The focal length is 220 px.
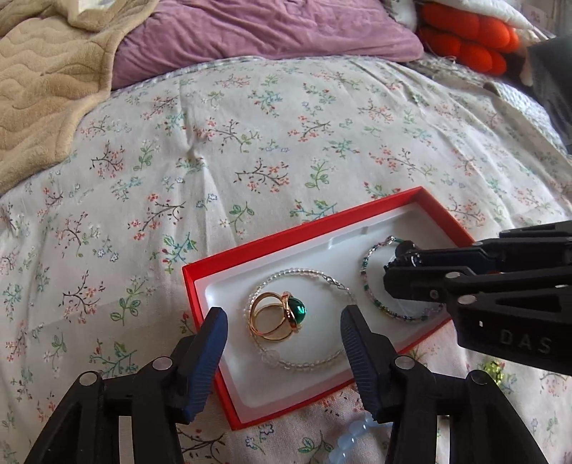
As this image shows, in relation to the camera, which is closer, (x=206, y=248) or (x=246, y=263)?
(x=246, y=263)

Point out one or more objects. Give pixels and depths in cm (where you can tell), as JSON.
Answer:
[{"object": "green bead bracelet", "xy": [371, 296]}, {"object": "red box", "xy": [200, 281], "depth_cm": 14.7}, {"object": "beige blanket", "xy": [47, 78]}, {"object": "clear bead bracelet", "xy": [304, 273]}, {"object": "green stone", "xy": [294, 310], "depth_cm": 13.2}, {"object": "purple pillow", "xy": [250, 32], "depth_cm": 44.3}]

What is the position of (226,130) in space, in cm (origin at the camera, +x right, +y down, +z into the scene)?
(-7.5, -13.6, 29.9)

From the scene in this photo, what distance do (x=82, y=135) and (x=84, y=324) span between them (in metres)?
0.310

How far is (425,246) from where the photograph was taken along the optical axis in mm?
170

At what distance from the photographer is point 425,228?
0.578 feet

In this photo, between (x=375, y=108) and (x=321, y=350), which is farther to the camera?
(x=375, y=108)

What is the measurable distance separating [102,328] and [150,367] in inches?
5.38

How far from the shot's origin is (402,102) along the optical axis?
352 mm

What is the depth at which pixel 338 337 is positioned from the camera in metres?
0.136

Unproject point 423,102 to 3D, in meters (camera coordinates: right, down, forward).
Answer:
(0.232, -0.234, 0.356)

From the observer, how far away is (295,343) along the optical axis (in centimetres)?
13.3

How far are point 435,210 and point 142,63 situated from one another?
60.6 cm

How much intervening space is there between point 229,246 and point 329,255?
8.8 cm

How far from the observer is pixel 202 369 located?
0.254 feet

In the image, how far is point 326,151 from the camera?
11.30 inches

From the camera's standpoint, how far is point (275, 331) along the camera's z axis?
5.17 inches

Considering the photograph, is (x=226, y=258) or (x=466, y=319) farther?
(x=226, y=258)
